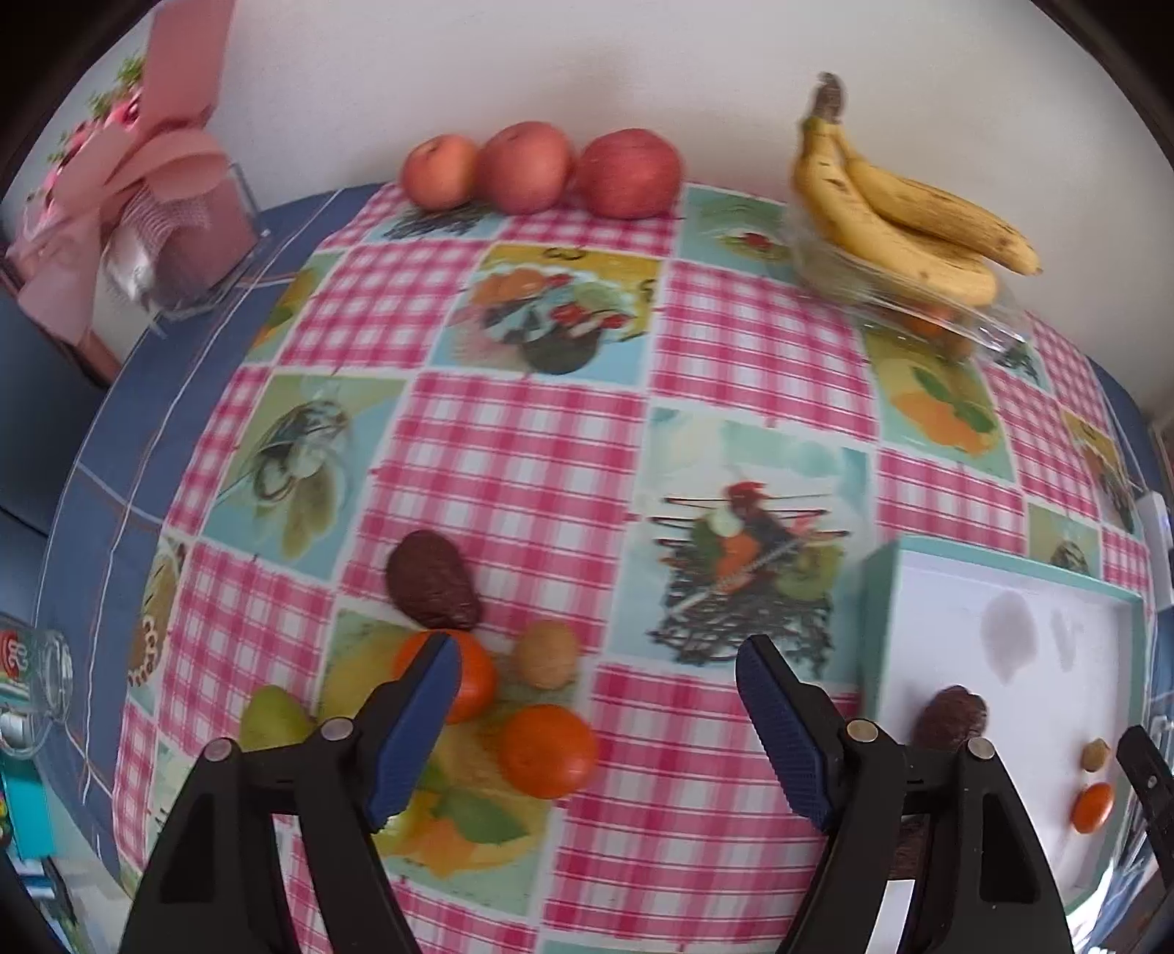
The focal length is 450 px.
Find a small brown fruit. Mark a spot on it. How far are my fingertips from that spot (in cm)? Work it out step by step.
Where the fingertips would meet: at (593, 634), depth ≈ 13.1 cm
Small brown fruit: at (544, 650), depth ≈ 15.5 cm
Ahead = object depth − fingertip depth = 15.5 − 13.1 = 2.4 cm
Right of the fingertips ≈ -1.8 cm
Down from the fingertips ≈ 1.3 cm
Straight-line distance = √(ahead² + right² + down²) = √(2.4² + (-1.8)² + 1.3²) = 3.3 cm
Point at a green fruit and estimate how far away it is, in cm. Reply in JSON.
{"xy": [275, 720], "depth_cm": 13.4}
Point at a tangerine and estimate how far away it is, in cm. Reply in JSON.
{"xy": [548, 753], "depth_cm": 13.5}
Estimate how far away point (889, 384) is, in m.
0.216
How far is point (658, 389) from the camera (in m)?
0.215
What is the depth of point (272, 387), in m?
0.230
